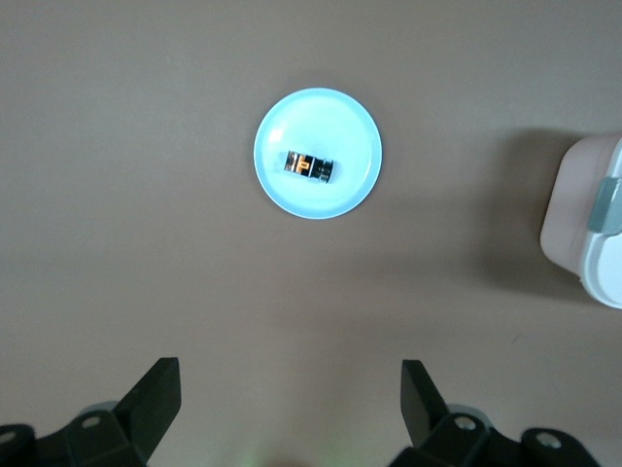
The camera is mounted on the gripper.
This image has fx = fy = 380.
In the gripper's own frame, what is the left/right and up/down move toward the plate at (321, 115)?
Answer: 0.8 inches to the right / 8.1 inches up
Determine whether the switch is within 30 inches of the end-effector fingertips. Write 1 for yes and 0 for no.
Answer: 1
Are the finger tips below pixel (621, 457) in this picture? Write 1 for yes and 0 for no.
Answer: 0
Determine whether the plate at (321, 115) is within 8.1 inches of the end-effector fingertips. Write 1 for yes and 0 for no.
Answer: 0
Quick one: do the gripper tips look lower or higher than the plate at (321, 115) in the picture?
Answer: lower
